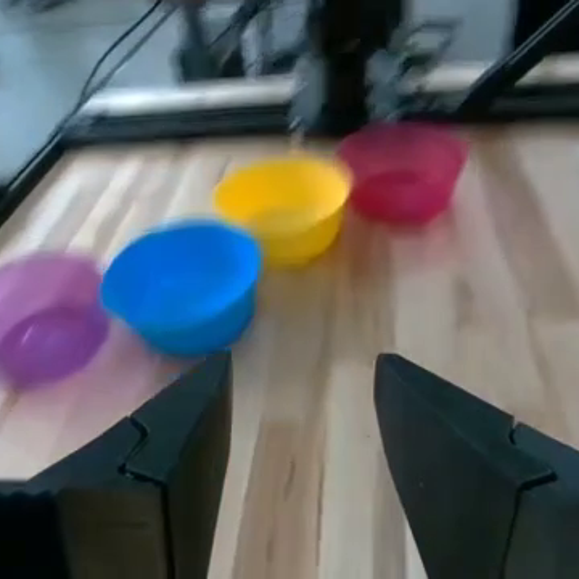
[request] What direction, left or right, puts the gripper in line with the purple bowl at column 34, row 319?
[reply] Left
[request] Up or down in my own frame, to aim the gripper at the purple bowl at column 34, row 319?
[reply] Down
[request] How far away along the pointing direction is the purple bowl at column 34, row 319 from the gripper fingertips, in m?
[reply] About 0.318 m
